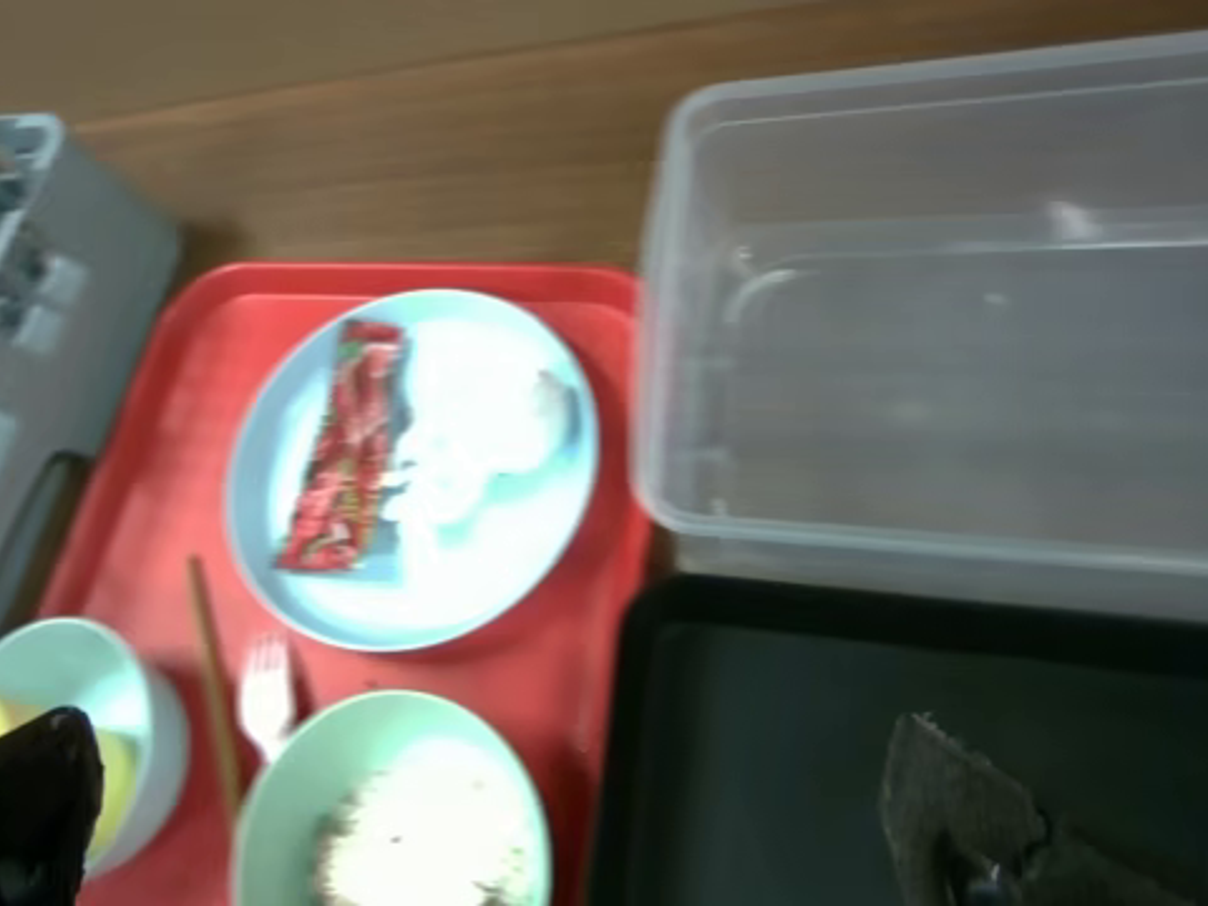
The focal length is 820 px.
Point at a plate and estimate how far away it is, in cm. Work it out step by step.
Position in the image: (373, 607)
Opposite edges: (271, 610), (550, 331)
Apparent size = √((550 - 271)² + (610 - 331)²) = 395 px
Physical size ≈ 18.4 cm
Distance from the camera = focal length × physical size / apparent size = 820 × 18.4 / 395 = 38.2 cm
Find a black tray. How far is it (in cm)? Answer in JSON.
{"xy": [1133, 713], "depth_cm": 28.0}
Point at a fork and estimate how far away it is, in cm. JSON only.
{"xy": [265, 708], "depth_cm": 36.6}
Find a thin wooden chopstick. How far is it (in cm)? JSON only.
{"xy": [210, 658], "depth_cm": 38.8}
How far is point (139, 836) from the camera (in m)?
0.35
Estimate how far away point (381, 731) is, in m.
0.33
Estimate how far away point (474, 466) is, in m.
0.38
